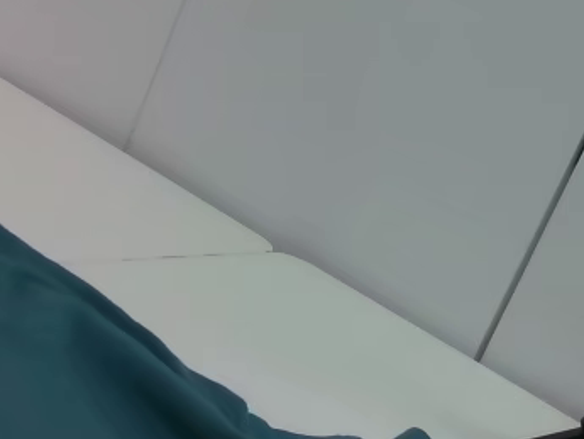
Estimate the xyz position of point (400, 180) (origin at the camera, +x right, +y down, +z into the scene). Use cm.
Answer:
(8.9, -3.2, 84.3)

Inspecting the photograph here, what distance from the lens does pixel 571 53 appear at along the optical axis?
0.78 meters

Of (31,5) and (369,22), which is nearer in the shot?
(369,22)

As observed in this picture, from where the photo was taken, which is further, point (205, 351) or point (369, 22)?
point (369, 22)

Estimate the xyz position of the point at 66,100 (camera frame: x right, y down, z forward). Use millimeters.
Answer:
(-211, -112, 996)

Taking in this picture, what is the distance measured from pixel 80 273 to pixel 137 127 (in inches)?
14.31

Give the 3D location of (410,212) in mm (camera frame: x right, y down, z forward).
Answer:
(97, -6, 840)

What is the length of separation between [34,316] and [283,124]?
408 mm

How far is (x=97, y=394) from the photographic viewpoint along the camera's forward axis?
0.47 metres

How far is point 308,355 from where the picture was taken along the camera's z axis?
0.65 m

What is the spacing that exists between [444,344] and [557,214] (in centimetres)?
13.7

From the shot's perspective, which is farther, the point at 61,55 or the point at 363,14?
the point at 61,55

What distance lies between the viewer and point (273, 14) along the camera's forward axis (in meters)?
0.89

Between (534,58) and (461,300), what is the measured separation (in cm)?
20.1

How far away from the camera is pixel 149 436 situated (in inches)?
17.62

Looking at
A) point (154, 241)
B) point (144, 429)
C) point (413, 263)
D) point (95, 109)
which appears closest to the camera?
point (144, 429)

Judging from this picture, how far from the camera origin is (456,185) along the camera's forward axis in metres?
0.82

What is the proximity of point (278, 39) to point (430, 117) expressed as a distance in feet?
0.51

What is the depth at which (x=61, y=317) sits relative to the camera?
53.1 centimetres

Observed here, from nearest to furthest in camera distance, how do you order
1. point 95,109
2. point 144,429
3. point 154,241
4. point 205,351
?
point 144,429 < point 205,351 < point 154,241 < point 95,109

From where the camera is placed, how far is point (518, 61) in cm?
79.9

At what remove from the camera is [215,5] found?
918 mm

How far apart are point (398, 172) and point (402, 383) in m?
0.22
